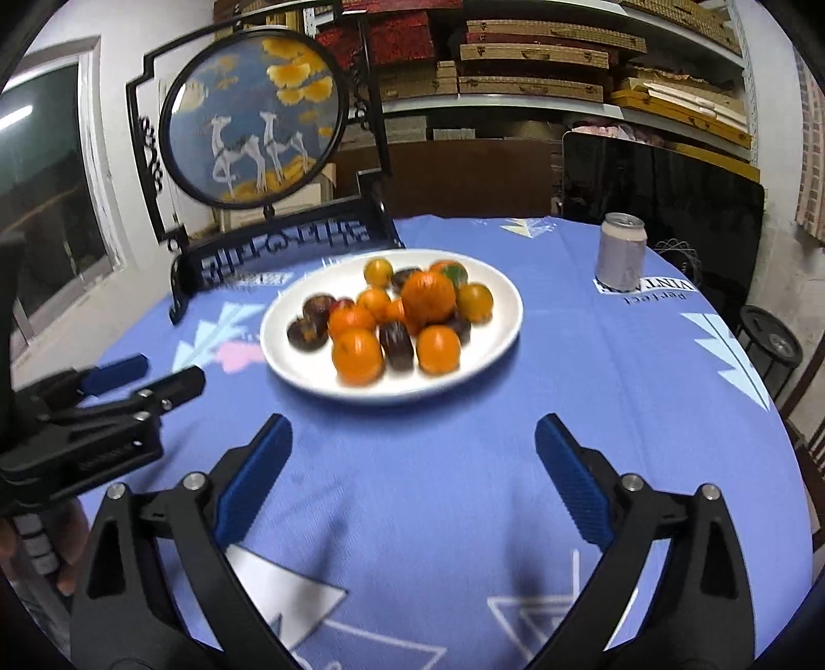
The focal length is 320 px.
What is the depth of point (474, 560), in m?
0.14
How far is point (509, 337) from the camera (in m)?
0.24
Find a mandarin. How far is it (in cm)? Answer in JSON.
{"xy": [356, 350], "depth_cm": 23.8}
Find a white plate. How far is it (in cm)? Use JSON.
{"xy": [313, 373], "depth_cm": 26.8}
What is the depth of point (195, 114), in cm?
31.1
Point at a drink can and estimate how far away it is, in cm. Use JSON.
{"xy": [623, 243], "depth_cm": 30.7}
